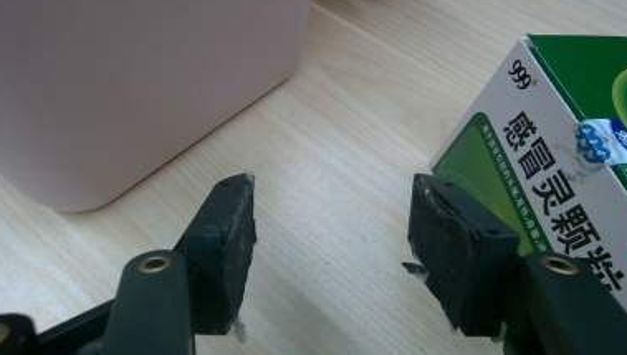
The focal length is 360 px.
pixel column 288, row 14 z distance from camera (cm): 16.4
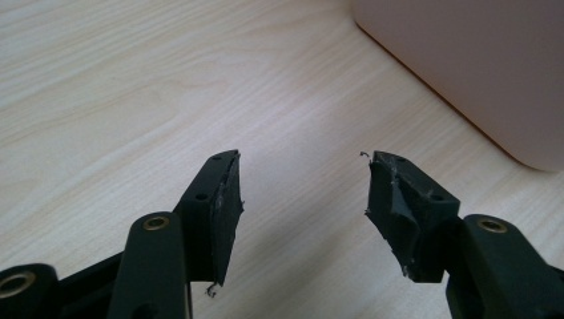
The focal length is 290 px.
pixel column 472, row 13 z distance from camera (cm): 11.7
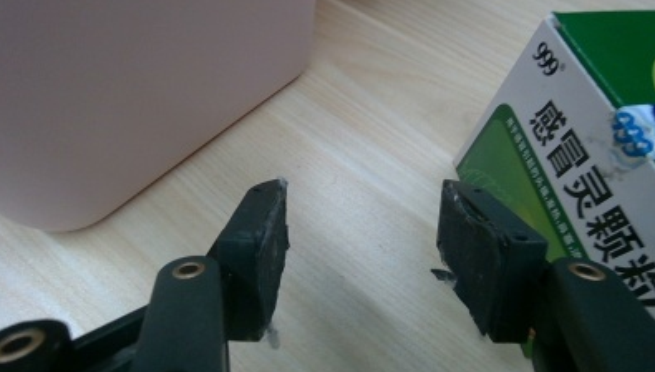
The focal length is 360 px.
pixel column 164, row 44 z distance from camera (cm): 11.3
